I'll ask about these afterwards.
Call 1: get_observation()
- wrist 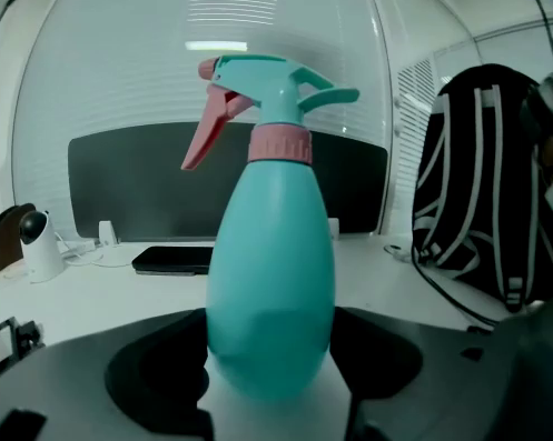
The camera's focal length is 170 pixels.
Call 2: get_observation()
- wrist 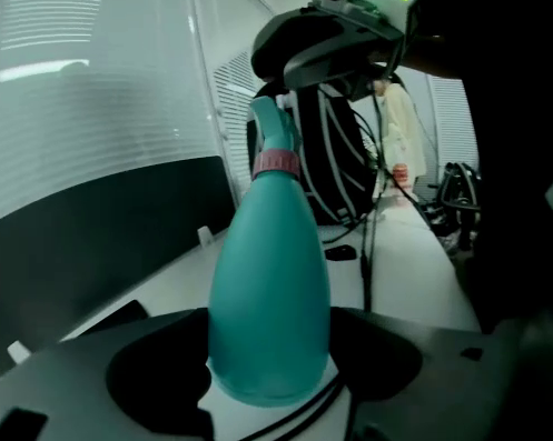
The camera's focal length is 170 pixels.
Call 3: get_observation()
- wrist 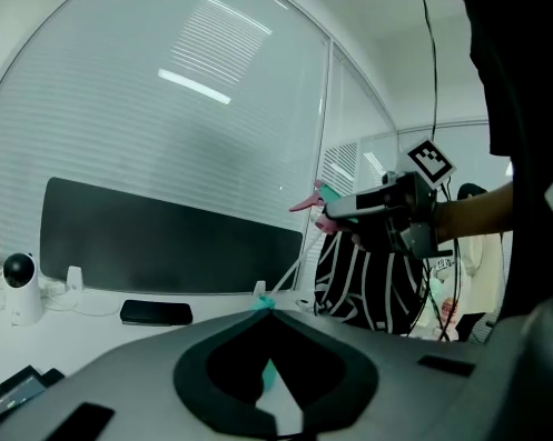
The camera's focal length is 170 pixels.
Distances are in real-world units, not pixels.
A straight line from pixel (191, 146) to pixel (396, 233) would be 52.4 centimeters long.
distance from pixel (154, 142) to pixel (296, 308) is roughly 65.6 centimeters
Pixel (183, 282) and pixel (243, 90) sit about 65.5 centimeters from each other.
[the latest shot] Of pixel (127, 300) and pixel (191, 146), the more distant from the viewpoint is pixel (191, 146).
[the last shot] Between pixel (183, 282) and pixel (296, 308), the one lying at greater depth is pixel (296, 308).
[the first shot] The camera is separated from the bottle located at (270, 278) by 5.4 centimeters.
